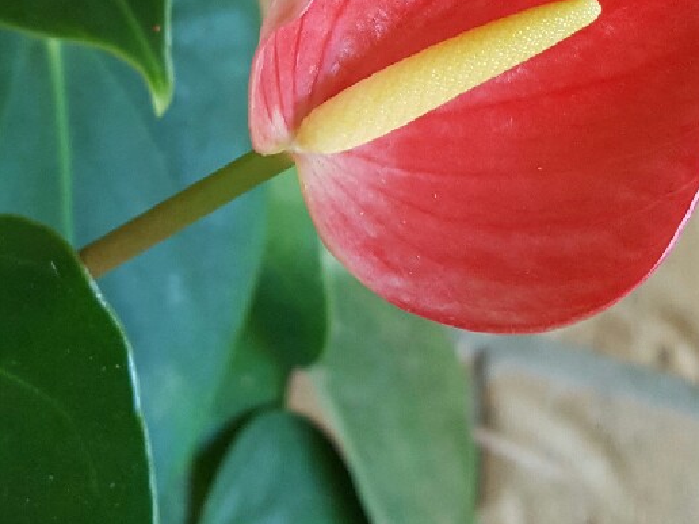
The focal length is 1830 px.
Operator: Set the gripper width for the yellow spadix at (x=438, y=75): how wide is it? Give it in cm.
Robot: 0.8 cm.
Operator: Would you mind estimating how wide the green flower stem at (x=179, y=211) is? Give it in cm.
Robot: 0.5 cm.
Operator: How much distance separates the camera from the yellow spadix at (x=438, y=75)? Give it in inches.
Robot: 10.3 in.
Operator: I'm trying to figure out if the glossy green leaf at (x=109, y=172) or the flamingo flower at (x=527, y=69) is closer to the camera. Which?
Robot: The flamingo flower.
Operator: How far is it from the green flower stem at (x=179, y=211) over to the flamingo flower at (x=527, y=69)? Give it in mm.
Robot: 55 mm.
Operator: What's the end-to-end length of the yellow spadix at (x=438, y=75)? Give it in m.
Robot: 0.048 m.
